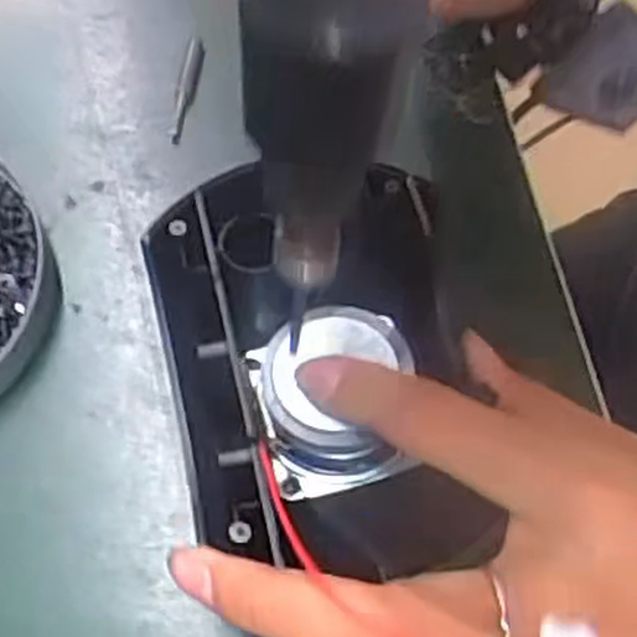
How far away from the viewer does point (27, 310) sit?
32.0cm

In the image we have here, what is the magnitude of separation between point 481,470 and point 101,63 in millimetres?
234

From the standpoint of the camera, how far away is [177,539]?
0.311m

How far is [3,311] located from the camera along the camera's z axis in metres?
0.321

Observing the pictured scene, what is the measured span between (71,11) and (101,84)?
0.124 ft

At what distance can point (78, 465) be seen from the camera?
1.048 ft

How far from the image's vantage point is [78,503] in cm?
31.5

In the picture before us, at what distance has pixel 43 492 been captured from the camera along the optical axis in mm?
316

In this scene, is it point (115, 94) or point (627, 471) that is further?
point (115, 94)

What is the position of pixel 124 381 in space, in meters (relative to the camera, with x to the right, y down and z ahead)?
(-0.067, 0.022, 0.329)

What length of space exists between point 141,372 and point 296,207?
0.142 metres

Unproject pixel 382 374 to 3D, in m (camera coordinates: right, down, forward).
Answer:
(0.017, 0.015, 0.260)

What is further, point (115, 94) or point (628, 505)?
point (115, 94)

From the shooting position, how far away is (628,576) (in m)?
0.214

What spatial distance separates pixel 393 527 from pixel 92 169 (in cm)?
17.7

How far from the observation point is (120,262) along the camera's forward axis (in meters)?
0.347

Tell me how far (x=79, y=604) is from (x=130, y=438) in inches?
2.25

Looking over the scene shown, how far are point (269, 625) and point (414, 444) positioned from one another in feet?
0.186

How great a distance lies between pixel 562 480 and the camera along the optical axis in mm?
223

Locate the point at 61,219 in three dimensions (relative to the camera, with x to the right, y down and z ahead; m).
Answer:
(-0.096, -0.037, 0.352)
